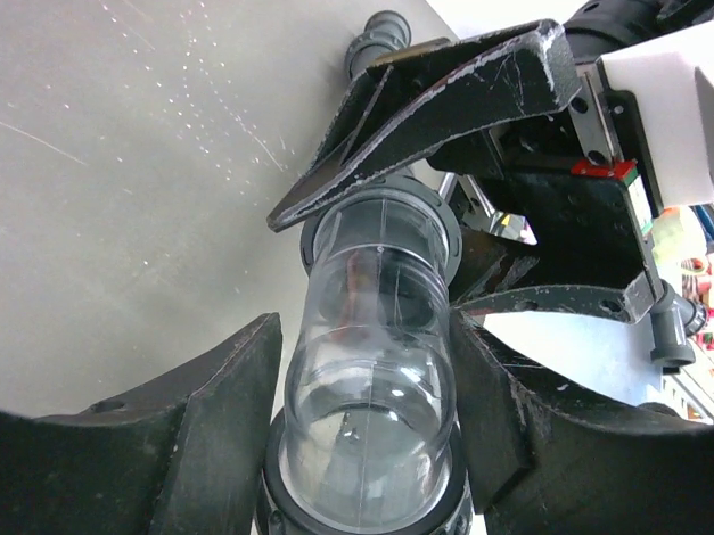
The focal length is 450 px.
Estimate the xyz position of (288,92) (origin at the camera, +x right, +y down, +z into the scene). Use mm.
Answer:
(-67, -170, 433)

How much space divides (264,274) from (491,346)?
0.27 metres

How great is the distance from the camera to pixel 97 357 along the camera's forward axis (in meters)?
0.28

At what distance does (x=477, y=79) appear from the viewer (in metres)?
0.13

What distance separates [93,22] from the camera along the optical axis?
13.28 inches

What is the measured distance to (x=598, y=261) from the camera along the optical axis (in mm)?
174

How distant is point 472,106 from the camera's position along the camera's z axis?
135 millimetres

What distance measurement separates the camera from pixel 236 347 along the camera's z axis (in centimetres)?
11.1

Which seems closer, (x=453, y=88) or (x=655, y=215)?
(x=453, y=88)

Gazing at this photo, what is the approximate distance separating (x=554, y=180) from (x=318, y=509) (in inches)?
5.25

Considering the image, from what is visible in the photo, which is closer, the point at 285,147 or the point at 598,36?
the point at 598,36

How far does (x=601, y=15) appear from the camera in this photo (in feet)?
0.56

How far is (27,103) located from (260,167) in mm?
166

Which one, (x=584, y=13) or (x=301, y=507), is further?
(x=584, y=13)

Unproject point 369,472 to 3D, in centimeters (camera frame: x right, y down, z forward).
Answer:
(0.3, 4.9, 10.5)

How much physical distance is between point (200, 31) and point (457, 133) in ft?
1.13

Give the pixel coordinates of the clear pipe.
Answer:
(371, 369)

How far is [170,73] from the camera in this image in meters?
0.36
